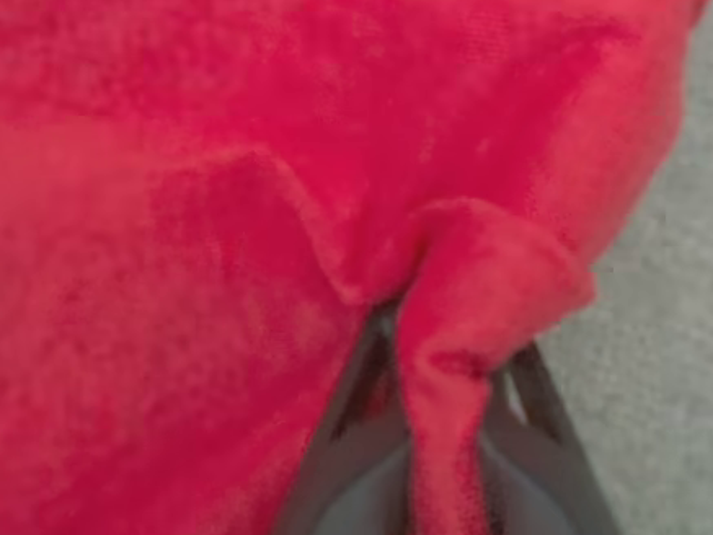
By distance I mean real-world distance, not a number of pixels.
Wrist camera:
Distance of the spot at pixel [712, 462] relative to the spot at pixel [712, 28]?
About 7.4 cm apart.
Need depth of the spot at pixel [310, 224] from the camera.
The spot at pixel [310, 224] sits about 11.5 cm away.
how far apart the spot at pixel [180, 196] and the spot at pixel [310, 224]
Somewhere around 2.0 cm.
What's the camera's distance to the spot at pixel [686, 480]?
11.4 cm or so.
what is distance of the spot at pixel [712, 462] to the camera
11.4 cm.
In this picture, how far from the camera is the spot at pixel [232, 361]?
11.6 cm.
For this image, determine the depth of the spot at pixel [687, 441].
The depth is 11.5 cm.
